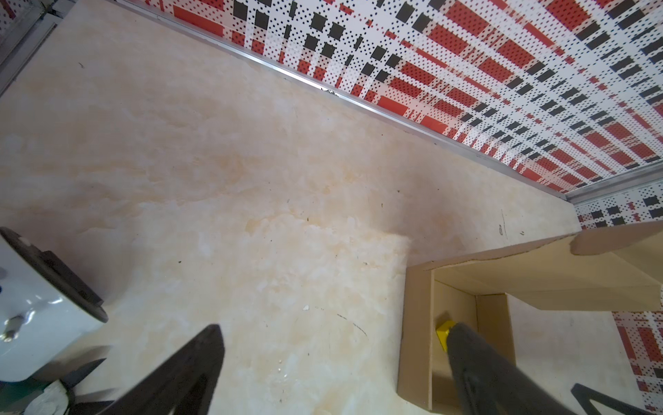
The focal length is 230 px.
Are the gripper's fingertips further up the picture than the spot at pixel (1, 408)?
Yes
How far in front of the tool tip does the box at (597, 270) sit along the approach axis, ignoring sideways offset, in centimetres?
8.7 cm
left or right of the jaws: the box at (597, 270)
Right
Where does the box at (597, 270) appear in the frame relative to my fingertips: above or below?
Above
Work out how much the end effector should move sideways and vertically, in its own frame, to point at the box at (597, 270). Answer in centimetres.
22.0 cm right; 4.5 cm down
